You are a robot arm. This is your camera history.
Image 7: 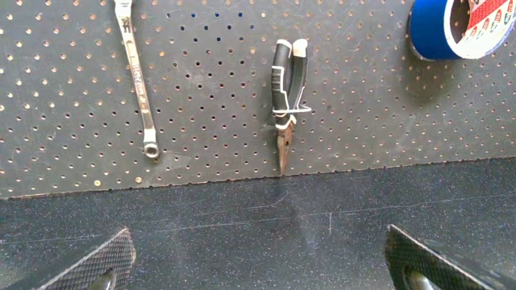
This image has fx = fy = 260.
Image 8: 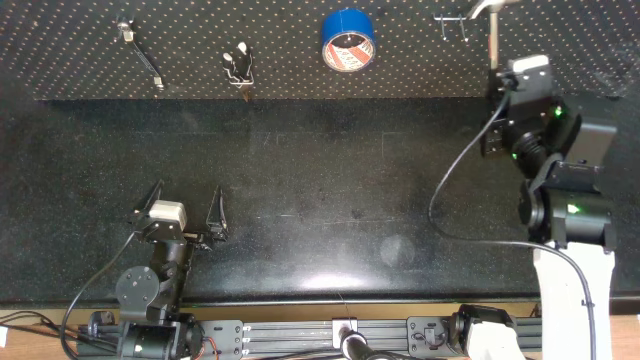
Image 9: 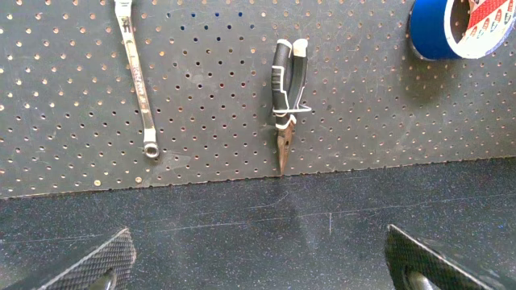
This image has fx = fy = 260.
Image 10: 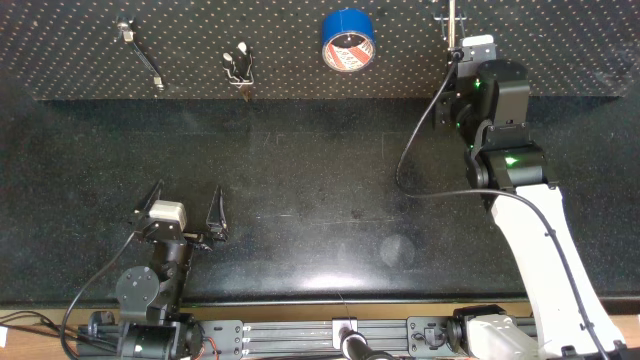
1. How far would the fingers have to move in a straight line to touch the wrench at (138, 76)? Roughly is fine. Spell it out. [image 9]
Twenty-six centimetres.
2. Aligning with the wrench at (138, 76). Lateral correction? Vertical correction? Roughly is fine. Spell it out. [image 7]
Left fourteen centimetres / up one centimetre.
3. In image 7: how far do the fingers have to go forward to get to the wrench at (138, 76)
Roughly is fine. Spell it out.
Twenty-one centimetres.
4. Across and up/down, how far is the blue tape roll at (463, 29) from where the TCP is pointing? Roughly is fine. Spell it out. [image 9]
Right twenty-five centimetres / up six centimetres.
